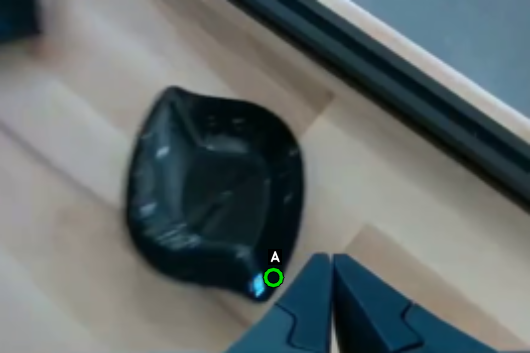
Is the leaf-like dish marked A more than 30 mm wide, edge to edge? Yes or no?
yes
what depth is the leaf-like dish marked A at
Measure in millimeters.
173 mm
